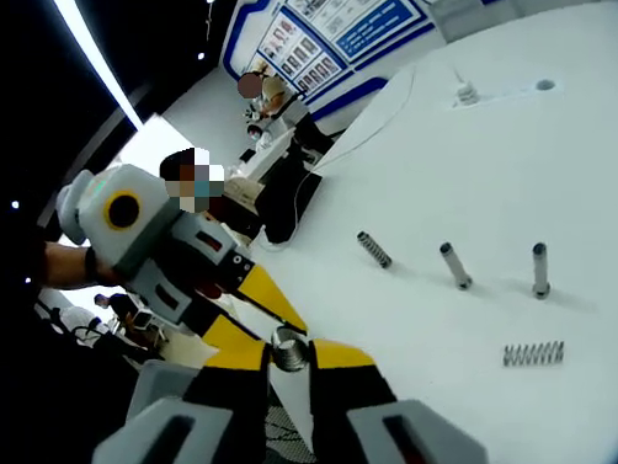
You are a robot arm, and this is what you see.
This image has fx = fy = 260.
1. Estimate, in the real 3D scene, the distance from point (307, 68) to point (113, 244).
351.4 cm
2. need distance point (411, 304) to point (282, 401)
19.0 cm
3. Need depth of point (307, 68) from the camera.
291.4 cm
